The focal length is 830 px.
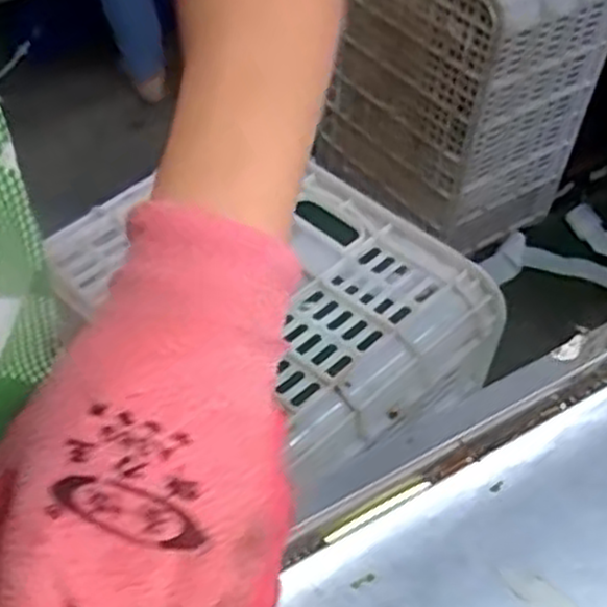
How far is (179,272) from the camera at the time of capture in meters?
0.229

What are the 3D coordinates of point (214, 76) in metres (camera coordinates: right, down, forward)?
(-0.029, -0.074, 0.279)

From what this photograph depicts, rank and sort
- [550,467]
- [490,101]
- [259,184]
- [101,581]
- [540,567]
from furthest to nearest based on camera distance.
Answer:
[490,101] → [550,467] → [540,567] → [259,184] → [101,581]

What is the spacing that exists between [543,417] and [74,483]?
1.137 ft

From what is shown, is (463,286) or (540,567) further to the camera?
(463,286)

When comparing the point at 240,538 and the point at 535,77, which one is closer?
the point at 240,538

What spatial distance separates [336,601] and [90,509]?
23.6cm

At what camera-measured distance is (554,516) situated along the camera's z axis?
17.30 inches

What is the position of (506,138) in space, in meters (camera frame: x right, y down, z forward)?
(0.385, -0.312, 1.606)

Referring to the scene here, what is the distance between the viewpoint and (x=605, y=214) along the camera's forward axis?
6.426 feet

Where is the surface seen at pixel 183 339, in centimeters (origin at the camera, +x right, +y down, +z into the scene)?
(-3.3, 1.0, 22.6)

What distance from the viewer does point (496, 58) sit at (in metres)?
1.408

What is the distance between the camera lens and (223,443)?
0.218 metres

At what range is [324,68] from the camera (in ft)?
0.970

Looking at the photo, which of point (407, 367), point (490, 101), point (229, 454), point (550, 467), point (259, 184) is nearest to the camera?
point (229, 454)

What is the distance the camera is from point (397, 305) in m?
0.864

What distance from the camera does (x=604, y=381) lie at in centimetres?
50.6

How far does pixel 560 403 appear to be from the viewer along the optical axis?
1.619 feet

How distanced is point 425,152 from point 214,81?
138.2 centimetres

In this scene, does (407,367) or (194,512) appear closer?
(194,512)

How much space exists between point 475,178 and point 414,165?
0.130 meters

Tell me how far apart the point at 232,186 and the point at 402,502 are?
9.56 inches

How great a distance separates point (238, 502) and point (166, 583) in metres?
0.027
